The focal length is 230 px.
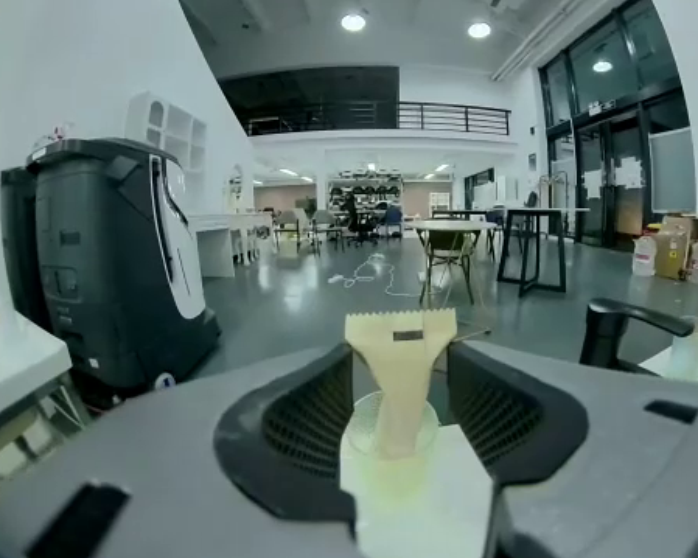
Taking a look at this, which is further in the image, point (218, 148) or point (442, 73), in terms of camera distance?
point (442, 73)

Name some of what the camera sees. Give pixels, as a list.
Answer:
- cream toothbrush (400, 366)
- pale cup (356, 431)

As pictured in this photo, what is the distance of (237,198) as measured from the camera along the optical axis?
11.979 feet

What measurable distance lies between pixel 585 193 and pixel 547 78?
3.272 m

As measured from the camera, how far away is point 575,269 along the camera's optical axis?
2070 mm

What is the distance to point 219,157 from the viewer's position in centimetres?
294.2

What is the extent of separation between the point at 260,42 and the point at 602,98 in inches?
331.29

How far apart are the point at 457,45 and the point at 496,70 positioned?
1317mm

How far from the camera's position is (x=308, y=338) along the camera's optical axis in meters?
1.491

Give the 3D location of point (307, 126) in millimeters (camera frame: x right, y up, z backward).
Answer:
(-1373, 4260, -5901)

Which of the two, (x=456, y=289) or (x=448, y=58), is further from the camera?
(x=448, y=58)

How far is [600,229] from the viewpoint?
280.1 cm

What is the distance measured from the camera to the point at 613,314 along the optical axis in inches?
5.55

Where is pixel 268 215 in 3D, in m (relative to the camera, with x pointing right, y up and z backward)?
(-1.483, 1.101, -4.143)

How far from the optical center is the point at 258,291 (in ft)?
7.806

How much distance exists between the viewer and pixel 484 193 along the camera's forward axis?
6.174m

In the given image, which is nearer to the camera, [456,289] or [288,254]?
[456,289]

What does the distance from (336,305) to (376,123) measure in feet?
18.826
